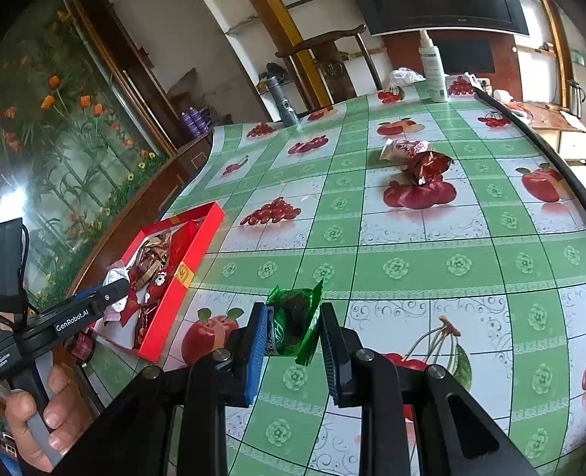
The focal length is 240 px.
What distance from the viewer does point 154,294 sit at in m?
0.28

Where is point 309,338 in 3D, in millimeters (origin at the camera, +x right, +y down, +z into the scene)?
(8, 45, 101)

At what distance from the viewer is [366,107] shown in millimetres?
510

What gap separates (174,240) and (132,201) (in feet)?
3.28

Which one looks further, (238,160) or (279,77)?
(279,77)

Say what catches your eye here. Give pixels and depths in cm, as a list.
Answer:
- green snack packet [293,320]: 11.1 cm

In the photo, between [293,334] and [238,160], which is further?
[238,160]

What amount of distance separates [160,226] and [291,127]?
42.2 centimetres

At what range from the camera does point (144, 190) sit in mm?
1148

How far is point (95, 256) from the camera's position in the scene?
841mm

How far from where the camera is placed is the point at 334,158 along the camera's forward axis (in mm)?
377

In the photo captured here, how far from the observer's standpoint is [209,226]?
1.154 ft

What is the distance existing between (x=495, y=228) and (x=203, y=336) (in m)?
0.32

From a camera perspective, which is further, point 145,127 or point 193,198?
point 145,127

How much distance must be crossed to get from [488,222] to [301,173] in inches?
11.20

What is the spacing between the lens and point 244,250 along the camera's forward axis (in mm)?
304

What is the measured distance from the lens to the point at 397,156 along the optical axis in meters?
0.29

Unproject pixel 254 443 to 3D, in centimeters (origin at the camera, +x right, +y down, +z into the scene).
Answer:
(-3.0, 15.8, 13.3)
